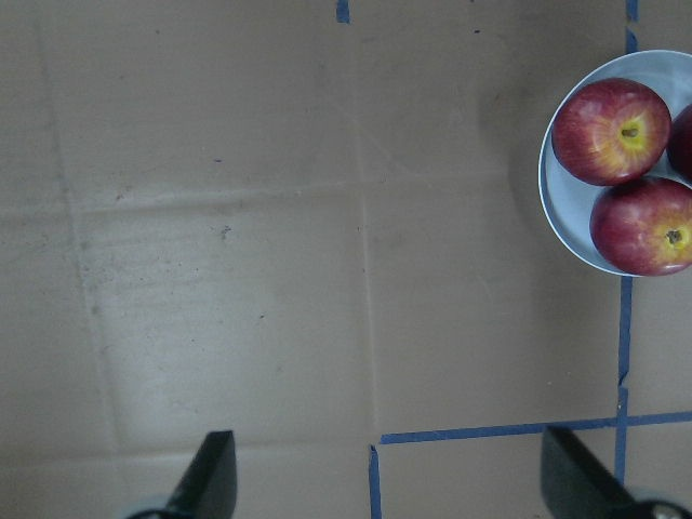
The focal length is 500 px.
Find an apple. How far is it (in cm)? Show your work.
Position in the image: (611, 129)
Opposite edges: (574, 94), (649, 168)
Size in the image = sqrt((649 - 574)^2 + (168 - 94)^2) = 105 px
True size ≈ 7.6 cm
Distance = focal length * true size / size in the image = 500 * 7.6 / 105 = 36.2 cm
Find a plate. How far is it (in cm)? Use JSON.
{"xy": [568, 199], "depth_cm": 42.2}
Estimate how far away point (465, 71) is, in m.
0.415
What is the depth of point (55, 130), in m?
0.422
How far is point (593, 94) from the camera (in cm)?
36.1
